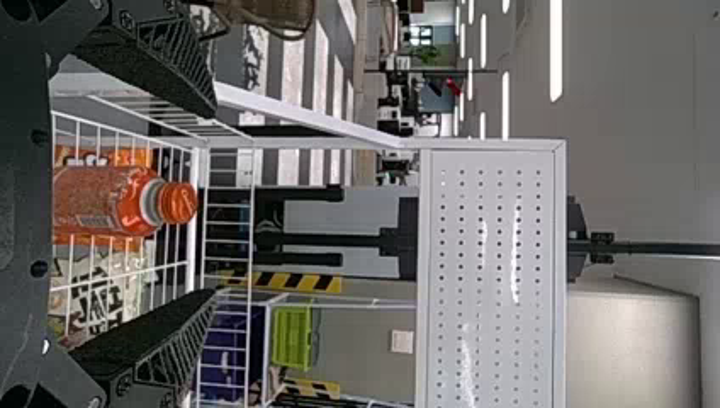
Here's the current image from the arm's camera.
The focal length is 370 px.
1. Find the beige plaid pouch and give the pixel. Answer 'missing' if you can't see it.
missing
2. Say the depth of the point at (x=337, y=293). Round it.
2.2 metres
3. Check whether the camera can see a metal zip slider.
no
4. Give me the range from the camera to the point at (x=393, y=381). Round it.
2.1 metres
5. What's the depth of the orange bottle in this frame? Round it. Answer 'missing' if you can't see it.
0.3 metres
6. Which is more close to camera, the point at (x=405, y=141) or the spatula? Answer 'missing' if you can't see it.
missing
